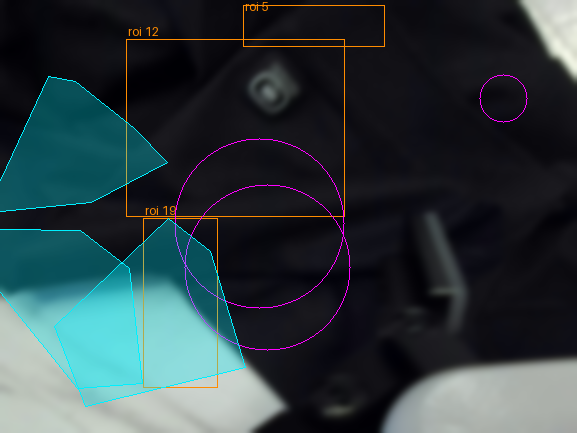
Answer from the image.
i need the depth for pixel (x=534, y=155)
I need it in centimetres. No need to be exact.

23 cm

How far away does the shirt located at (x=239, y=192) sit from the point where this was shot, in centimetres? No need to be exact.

23 cm

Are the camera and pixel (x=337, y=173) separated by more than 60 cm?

no

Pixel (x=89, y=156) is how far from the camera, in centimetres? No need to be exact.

24 cm

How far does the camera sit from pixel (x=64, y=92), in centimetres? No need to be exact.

22 cm

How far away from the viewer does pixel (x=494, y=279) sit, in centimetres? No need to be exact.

24 cm

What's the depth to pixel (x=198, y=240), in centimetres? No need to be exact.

24 cm

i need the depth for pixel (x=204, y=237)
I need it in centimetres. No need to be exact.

24 cm

